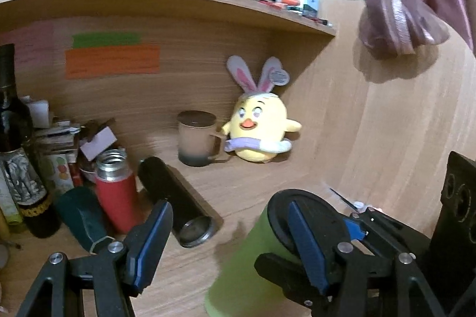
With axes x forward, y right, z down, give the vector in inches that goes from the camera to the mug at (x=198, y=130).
(18.7, -2.8, -1.5)

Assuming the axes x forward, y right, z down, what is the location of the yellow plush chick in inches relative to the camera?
(20.2, 2.7, -2.4)

